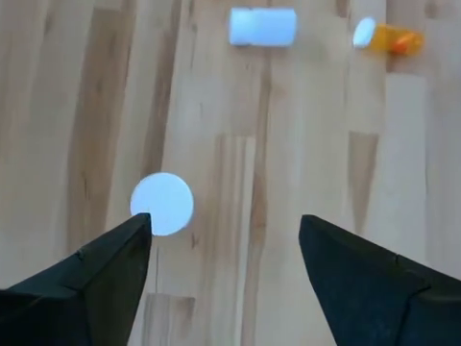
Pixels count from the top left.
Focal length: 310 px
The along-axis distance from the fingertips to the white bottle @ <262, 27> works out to 23.0 centimeters.
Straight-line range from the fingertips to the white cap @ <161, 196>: 12.1 centimeters.
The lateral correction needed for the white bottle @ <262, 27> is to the right.
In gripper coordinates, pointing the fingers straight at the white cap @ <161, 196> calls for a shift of 4.1 centimeters to the left and 3.5 centimeters down.
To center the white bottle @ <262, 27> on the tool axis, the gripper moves 4.5 centimeters to the right and 8.7 centimeters up.
